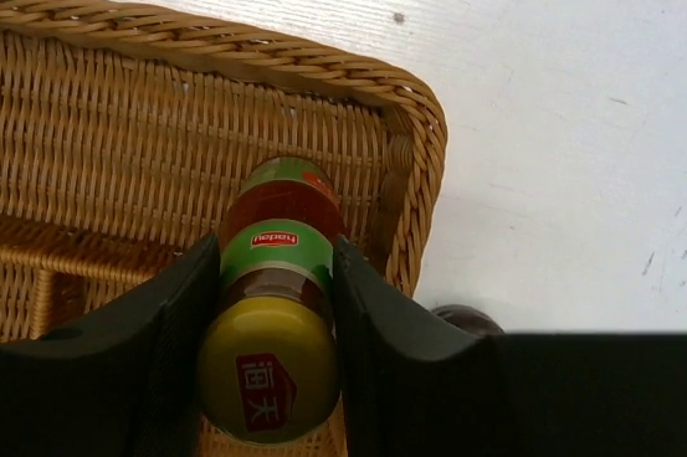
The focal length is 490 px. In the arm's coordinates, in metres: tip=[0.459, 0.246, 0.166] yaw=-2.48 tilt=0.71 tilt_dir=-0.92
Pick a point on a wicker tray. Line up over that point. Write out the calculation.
Wicker tray: pixel (82, 134)
Going straight down, the gripper lands at: (276, 246)
Offset right in the picture: about -0.118 m
Offset up in the picture: about 0.025 m
Picture right, in the arm's axes = (cos(yaw), sin(yaw)) = (cos(-2.48), sin(-2.48)) = (-0.789, -0.614)
Picture up, in the arm's axes = (-sin(yaw), cos(yaw)) = (0.614, -0.789)
Move = offset right * picture right + offset up * picture up = -0.118 * (-0.789, -0.614) + 0.025 * (0.614, -0.789) = (0.108, 0.053) m
New position = tip + move = (0.459, 0.246) + (0.108, 0.053) = (0.567, 0.299) m
Length of the move = sqrt(0.108^2 + 0.053^2) = 0.120 m
Lined up before moving (within 0.02 m)? 0.120 >= 0.02, so no
